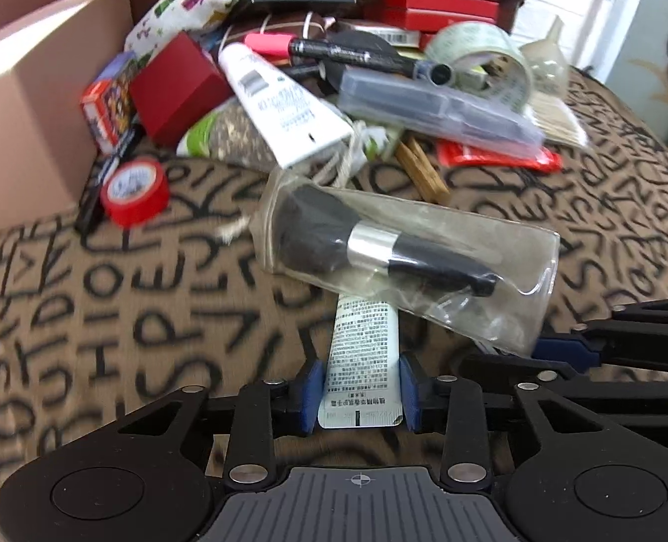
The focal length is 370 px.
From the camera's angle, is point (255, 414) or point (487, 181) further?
point (487, 181)

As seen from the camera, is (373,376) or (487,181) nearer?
(373,376)

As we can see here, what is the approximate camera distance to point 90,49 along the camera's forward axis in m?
0.22

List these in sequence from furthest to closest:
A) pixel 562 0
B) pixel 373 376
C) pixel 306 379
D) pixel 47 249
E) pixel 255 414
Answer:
1. pixel 562 0
2. pixel 47 249
3. pixel 373 376
4. pixel 306 379
5. pixel 255 414

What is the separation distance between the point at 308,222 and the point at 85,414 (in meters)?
0.15

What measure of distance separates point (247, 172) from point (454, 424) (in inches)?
8.71

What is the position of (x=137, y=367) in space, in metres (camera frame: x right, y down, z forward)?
(-0.100, 0.048, 0.165)

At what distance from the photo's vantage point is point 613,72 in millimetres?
522

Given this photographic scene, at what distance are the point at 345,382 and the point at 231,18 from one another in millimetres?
328

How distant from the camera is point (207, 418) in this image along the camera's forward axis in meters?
0.09

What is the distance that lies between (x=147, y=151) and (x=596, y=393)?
1.060 feet

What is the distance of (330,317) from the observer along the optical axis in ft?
0.62

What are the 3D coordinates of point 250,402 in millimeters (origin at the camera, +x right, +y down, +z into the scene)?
(-22, 34, 91)

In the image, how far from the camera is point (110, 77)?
23.4cm

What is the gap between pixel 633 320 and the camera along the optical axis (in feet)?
0.42

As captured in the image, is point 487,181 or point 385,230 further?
point 487,181

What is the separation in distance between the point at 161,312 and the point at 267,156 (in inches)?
4.70

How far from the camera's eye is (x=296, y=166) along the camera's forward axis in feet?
0.71

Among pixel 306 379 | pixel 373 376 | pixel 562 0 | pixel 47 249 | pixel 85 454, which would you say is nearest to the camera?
pixel 85 454

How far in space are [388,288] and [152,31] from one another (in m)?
0.32

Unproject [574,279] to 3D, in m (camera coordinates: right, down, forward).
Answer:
(0.160, 0.005, 0.211)

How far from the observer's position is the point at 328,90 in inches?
10.74

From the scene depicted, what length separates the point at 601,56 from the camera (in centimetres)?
48.6
